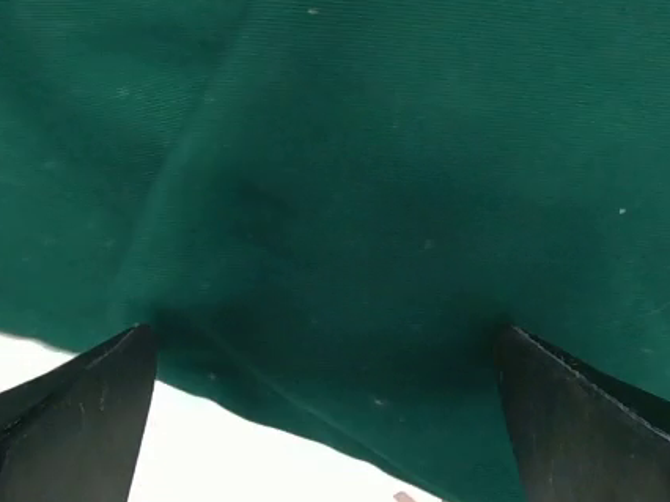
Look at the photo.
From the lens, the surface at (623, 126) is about 13.9 cm away.
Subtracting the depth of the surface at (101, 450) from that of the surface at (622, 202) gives 3.3 cm.
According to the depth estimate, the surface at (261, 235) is 15.9 cm from the camera.
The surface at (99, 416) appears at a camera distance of 11.2 cm.
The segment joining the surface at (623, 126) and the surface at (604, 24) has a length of 2.3 cm.
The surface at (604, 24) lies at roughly 13.1 cm from the camera.
